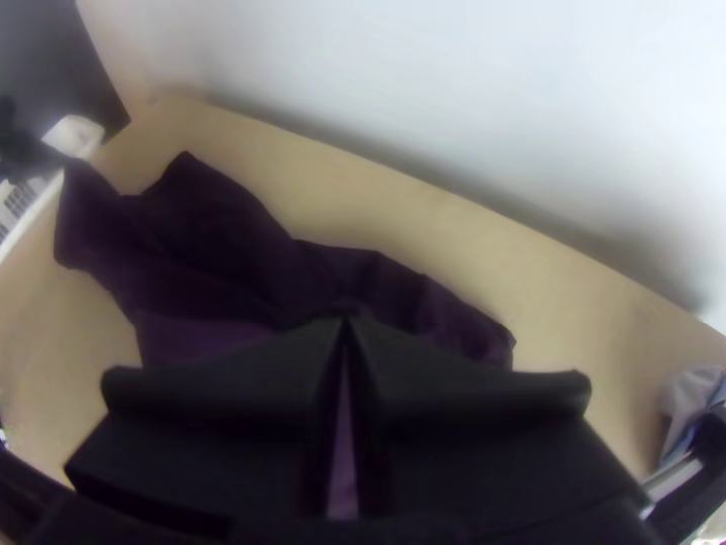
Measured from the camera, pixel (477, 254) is 366 millimeters away.
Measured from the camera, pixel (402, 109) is 476 millimeters away.
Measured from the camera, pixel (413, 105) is 461 millimeters away.
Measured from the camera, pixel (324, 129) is 604 millimeters away.
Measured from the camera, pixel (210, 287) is 329 millimeters away.
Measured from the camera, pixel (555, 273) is 349 millimeters away.
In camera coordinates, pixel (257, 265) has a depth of 340 millimeters.
